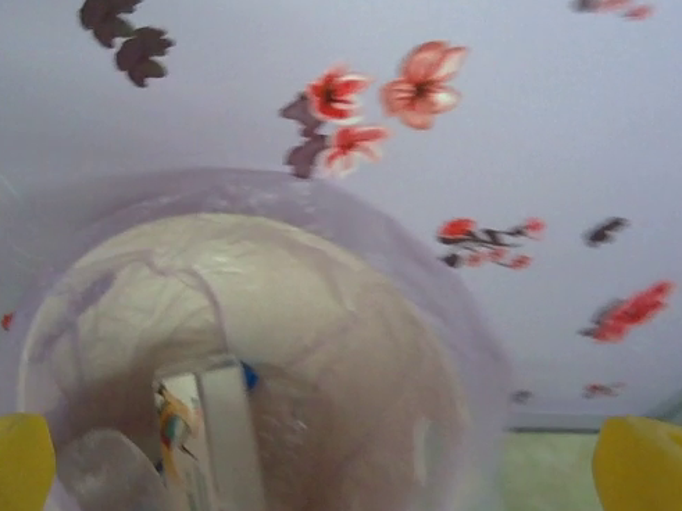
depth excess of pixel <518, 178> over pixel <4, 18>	17.6 cm
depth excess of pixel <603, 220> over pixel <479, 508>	24.0 cm
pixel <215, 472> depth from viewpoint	41.0 cm
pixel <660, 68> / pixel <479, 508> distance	34.9 cm
